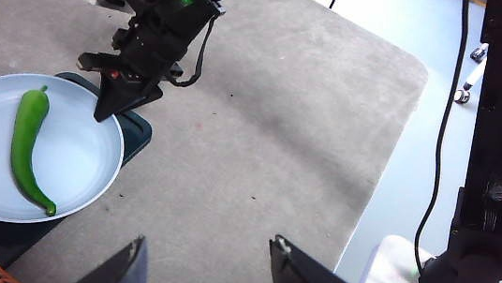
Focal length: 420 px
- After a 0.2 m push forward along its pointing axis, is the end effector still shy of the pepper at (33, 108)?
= Yes
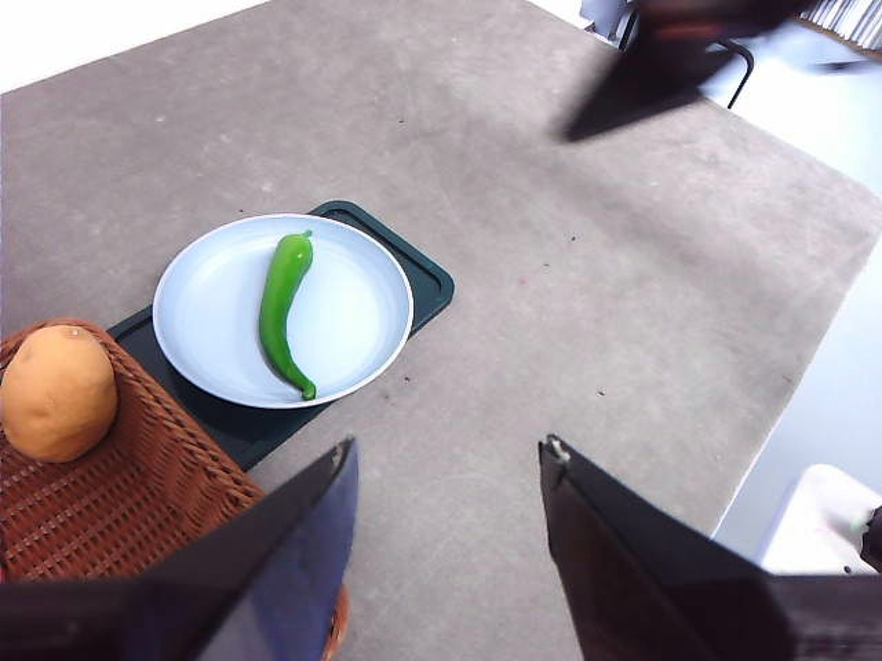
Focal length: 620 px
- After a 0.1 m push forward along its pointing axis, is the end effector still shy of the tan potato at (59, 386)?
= Yes
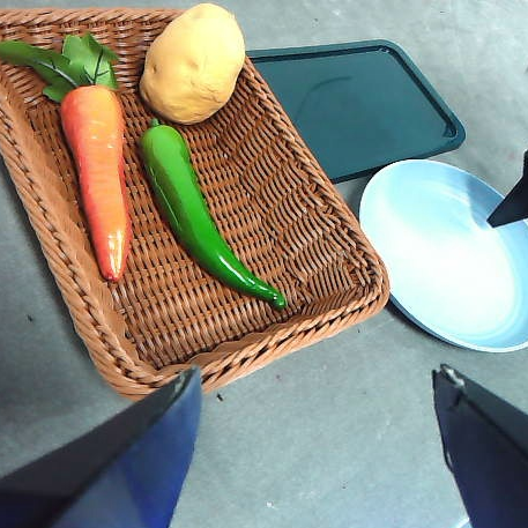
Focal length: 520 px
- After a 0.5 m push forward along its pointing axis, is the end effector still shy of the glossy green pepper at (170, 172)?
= No
